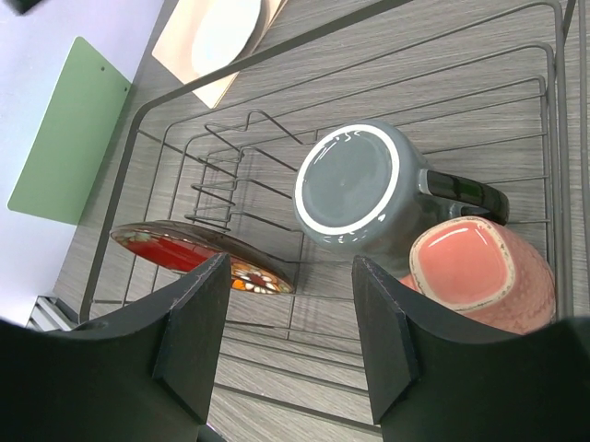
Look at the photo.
the grey mug at pixel (356,188) or the rack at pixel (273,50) closer to end-of-arm tool: the grey mug
lateral gap from the fingertips to the pink mug at pixel (480,277): right 8.2 centimeters
the pink mug at pixel (480,277) depth: 15.4 centimeters
